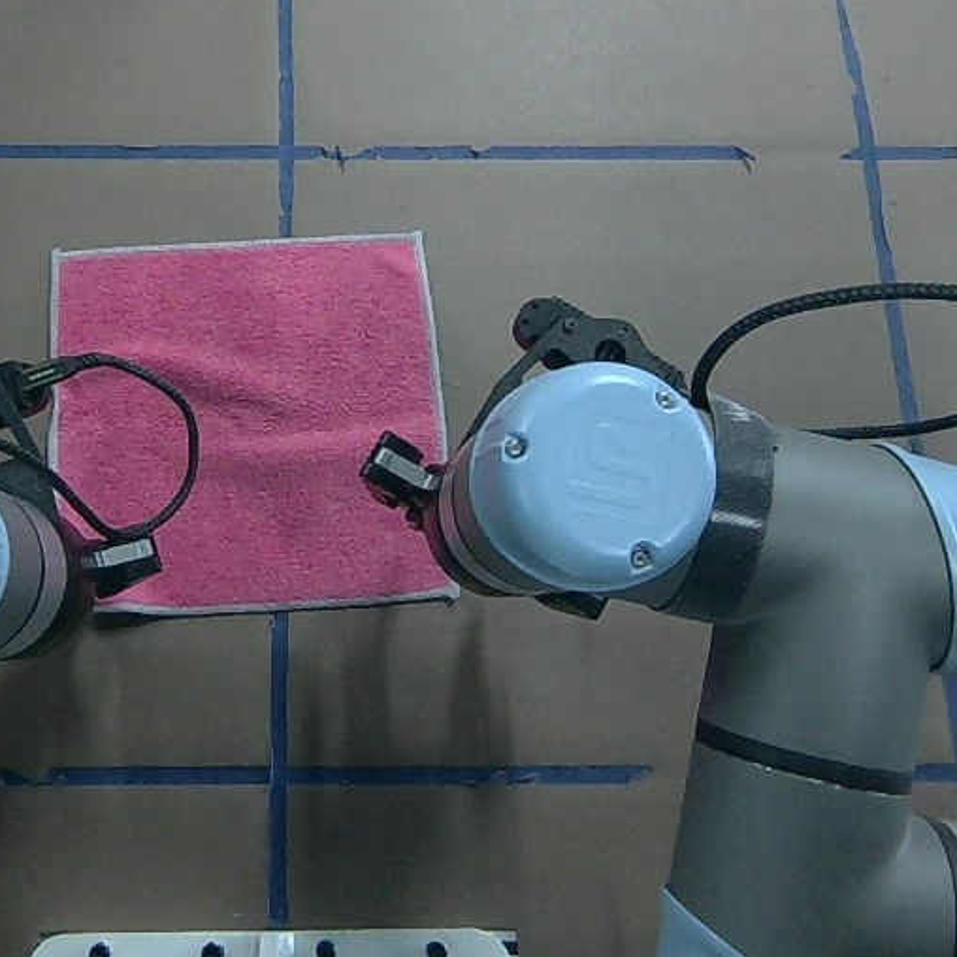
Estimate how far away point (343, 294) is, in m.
0.860
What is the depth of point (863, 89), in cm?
92.4
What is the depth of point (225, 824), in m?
0.745
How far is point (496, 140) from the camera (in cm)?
90.1
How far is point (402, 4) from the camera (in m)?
0.939
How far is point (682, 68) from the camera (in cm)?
92.7
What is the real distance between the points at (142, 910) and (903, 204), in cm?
65.7
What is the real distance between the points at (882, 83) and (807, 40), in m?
0.060
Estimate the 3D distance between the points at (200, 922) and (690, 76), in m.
0.631
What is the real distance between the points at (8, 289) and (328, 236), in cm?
21.2
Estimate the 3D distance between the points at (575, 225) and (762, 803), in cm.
49.1
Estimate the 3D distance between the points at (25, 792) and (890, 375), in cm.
59.1
